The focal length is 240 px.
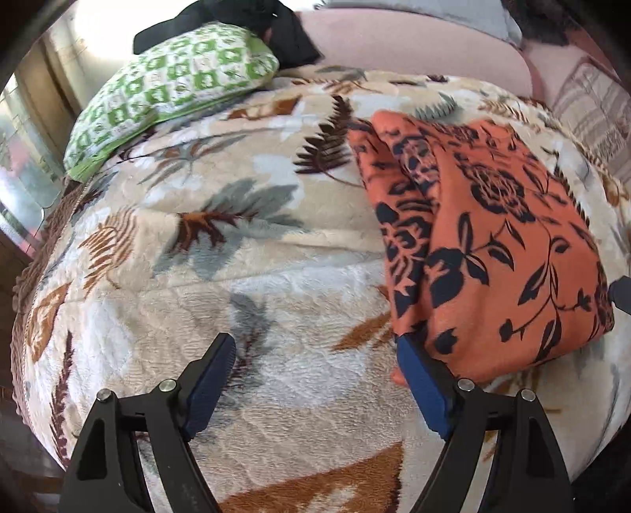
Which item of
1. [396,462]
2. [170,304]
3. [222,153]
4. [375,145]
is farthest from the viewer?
[222,153]

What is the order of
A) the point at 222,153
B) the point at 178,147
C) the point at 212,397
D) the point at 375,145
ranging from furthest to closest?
the point at 178,147 → the point at 222,153 → the point at 375,145 → the point at 212,397

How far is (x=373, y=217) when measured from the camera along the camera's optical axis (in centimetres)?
20.1

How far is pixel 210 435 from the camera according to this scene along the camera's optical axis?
113 mm

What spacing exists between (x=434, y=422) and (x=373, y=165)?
0.175 metres

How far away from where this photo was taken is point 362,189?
8.80 inches

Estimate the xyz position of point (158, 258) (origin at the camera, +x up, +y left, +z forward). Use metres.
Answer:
(0.000, 0.150, 0.196)

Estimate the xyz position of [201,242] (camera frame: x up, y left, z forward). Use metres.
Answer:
(0.014, 0.103, 0.203)

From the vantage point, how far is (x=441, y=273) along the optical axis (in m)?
0.110

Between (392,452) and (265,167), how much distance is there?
0.939 ft

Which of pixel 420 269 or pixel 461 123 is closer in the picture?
pixel 420 269

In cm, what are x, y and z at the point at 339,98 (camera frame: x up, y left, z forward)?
(26.1, -3.9, 33.9)

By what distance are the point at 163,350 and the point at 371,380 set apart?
0.150 metres

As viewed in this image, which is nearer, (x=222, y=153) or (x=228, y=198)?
(x=228, y=198)

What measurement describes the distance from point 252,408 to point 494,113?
60.0cm

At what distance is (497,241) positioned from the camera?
0.116 meters

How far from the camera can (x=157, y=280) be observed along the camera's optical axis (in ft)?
0.596

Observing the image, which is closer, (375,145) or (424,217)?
(424,217)

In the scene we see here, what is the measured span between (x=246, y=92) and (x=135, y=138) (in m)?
0.251

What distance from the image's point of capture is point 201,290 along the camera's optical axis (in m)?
0.173

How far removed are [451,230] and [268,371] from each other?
0.139 m

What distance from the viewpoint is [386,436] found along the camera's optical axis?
0.108 meters

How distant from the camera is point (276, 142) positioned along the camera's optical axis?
29.1 centimetres
